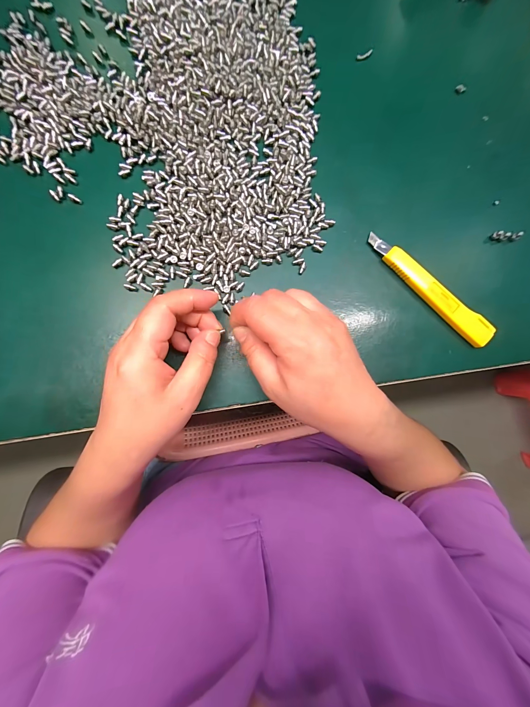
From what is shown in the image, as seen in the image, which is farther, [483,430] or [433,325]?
[483,430]

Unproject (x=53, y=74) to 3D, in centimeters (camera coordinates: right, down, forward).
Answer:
(-18.9, -24.8, 24.5)

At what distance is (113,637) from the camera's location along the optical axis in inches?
6.24

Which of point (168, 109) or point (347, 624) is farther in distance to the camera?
point (168, 109)

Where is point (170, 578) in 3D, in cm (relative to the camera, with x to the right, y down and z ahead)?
(-6.3, 14.9, 18.2)

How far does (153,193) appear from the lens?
24.3 centimetres

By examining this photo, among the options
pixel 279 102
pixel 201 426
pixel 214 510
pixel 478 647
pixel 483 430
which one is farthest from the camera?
pixel 483 430

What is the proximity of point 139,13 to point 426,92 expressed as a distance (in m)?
0.278

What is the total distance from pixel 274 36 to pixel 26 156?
9.81 inches

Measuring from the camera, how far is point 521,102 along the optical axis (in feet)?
0.873

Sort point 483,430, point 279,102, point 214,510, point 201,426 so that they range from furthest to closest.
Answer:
point 483,430, point 201,426, point 279,102, point 214,510

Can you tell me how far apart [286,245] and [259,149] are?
0.094 metres

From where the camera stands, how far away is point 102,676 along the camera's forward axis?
0.472 ft

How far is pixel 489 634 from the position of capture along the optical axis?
0.157 meters

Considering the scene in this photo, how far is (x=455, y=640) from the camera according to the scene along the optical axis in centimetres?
15.6

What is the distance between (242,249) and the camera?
239 mm

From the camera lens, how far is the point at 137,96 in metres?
0.247

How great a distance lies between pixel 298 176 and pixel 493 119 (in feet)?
0.658

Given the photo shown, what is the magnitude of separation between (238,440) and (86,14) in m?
0.471

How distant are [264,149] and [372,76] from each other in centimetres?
13.5

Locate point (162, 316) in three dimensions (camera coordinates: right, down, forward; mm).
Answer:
(-66, -24, 176)

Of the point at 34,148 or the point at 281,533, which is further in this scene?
the point at 34,148

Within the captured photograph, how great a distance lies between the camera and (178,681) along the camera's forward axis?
0.141 meters
